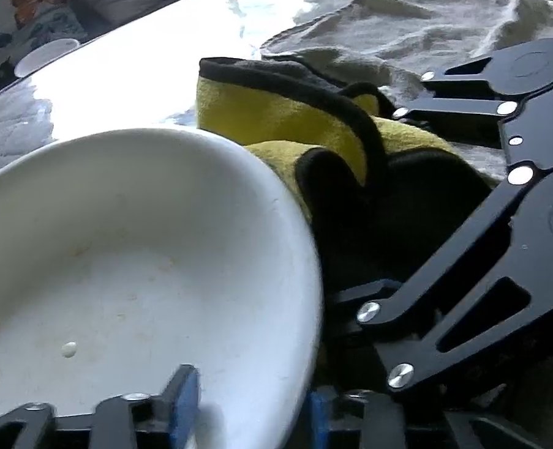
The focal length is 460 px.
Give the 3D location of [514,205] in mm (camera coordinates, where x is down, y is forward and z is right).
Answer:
(-6, 113, 65)

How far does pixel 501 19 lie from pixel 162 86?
0.293 m

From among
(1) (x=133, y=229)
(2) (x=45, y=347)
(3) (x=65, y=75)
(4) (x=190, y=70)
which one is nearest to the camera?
(2) (x=45, y=347)

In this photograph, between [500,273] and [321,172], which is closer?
[500,273]

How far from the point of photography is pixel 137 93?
13.22 inches

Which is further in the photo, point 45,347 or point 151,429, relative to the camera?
point 45,347

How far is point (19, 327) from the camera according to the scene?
0.604ft

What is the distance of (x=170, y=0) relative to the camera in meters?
1.397

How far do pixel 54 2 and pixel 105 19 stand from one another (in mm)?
191

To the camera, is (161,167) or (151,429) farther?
(161,167)

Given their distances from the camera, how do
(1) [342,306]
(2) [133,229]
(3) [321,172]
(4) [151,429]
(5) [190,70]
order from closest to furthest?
(4) [151,429] < (1) [342,306] < (3) [321,172] < (2) [133,229] < (5) [190,70]

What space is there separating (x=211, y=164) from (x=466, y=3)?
0.340m

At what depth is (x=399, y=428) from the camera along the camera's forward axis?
8.1cm

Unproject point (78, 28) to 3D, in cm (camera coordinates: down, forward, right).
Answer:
(-67.1, 132.7, -64.4)

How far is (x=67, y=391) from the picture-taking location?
0.161m

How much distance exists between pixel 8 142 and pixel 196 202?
0.789 ft

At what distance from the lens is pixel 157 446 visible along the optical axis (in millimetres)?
88

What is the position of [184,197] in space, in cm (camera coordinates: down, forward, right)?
(-1.2, 19.3, -3.9)

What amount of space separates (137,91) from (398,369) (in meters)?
0.305

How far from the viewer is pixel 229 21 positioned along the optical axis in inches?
15.93

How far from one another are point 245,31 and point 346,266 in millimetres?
298

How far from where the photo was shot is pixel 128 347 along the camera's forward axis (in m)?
0.171

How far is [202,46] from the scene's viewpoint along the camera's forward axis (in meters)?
0.376
